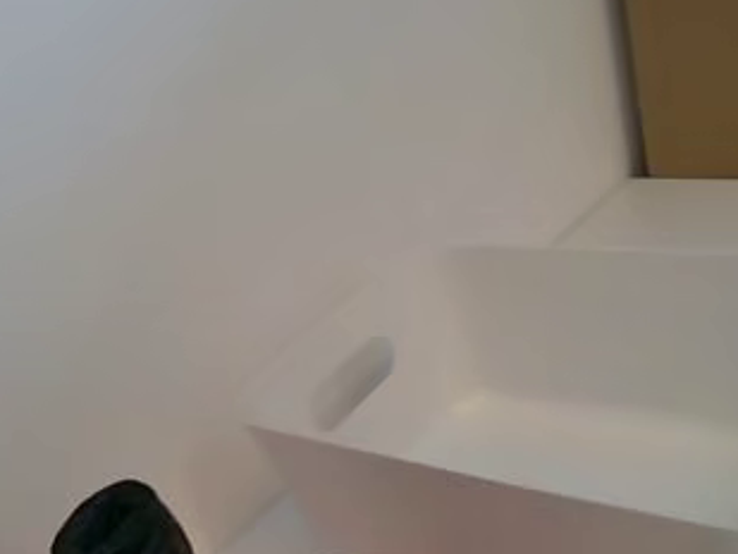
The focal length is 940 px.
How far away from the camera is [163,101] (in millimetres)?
527

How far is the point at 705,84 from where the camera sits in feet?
2.740

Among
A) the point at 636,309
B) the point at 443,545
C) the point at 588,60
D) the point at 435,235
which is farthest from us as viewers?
the point at 588,60

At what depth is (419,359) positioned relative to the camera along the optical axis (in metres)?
0.602

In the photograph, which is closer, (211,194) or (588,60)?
(211,194)

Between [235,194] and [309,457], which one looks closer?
[309,457]

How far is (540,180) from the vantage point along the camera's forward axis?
81.9 cm

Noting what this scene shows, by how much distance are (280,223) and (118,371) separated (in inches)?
5.69

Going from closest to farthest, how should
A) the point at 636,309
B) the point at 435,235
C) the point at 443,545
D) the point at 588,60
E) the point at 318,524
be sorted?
the point at 443,545 → the point at 318,524 → the point at 636,309 → the point at 435,235 → the point at 588,60

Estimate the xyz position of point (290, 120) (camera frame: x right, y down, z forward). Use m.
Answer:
(-0.049, -0.096, 0.598)

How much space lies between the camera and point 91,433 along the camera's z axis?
0.505 meters

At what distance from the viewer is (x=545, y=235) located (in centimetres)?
83.0

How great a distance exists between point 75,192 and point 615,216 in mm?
519

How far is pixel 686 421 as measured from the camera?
0.541 meters

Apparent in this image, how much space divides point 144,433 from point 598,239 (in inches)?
17.64

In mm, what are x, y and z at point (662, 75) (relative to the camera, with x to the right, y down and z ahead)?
(263, -180, 860)

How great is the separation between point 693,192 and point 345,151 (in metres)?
0.375

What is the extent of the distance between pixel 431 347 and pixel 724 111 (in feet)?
1.319

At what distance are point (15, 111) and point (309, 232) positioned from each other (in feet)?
0.688

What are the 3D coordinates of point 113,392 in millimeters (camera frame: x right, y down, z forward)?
(-140, 64, 514)

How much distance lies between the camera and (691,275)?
503mm

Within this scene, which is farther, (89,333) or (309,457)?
(89,333)

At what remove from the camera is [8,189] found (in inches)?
18.23
